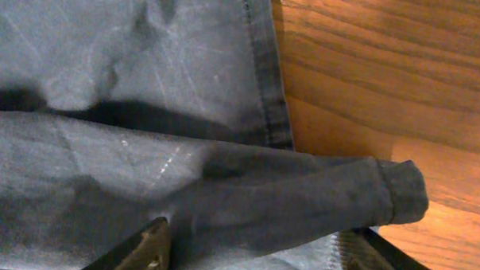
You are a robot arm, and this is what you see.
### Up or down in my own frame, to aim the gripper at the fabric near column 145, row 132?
up

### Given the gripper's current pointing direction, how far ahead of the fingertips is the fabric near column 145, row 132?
approximately 43 mm

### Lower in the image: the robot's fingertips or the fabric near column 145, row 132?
the robot's fingertips

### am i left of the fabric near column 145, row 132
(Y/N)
N

